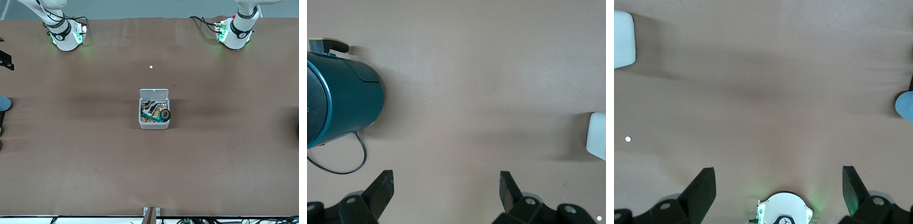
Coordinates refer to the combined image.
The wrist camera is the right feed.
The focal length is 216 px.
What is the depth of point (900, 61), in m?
0.59
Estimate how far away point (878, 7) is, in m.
0.55
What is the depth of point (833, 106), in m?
0.63
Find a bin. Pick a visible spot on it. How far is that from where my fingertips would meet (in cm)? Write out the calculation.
Where the fingertips would meet: at (779, 169), depth: about 16.4 cm
Bin: at (623, 38), depth: about 53.7 cm
Forward = object depth - fingertip depth = 53.7 - 16.4 = 37.3 cm
Right of the fingertips: about -41.7 cm
Down from the fingertips: about -19.4 cm
Total distance = sqrt(forward^2 + right^2 + down^2) = sqrt(37.3^2 + (-41.7)^2 + (-19.4)^2) = 59.2 cm
